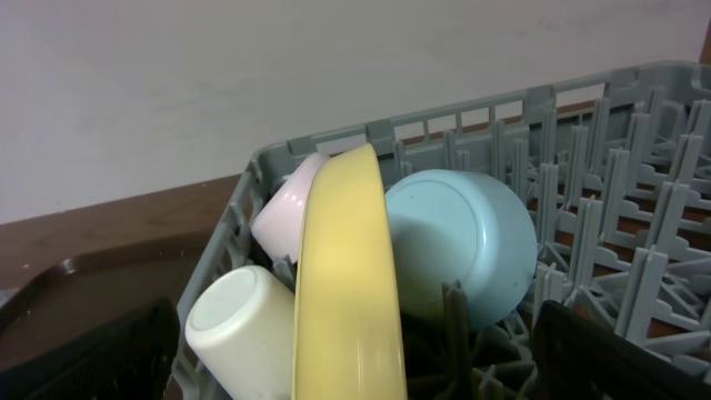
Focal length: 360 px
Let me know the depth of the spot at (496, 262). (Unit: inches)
That's 8.2 in.
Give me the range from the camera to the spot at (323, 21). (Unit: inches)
The spot at (323, 21) sits about 20.9 in away.
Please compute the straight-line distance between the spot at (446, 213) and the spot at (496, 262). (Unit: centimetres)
I get 4.2 cm.
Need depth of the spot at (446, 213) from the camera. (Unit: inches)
9.0 in from the camera.
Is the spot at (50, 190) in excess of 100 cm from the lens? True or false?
False
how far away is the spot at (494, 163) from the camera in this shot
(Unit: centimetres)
Roughly 41.6 cm.
